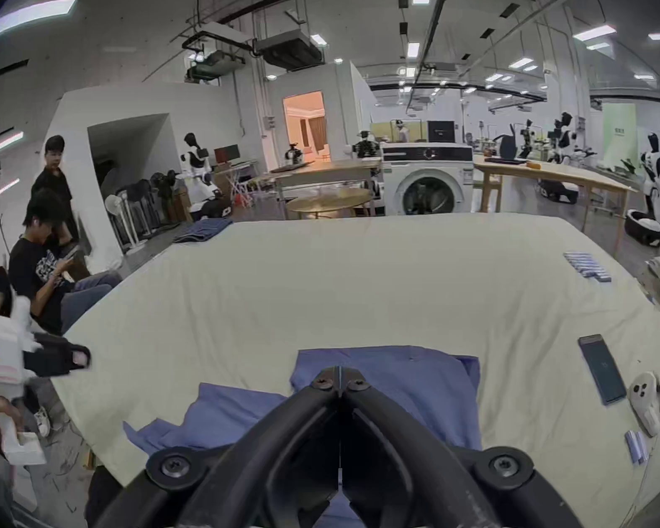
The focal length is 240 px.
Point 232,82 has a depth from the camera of 4.82 m.
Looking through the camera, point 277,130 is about 5.97 m away.
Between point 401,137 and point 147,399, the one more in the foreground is point 147,399.
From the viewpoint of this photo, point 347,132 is 5.70 m away.
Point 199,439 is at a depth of 0.28 m.
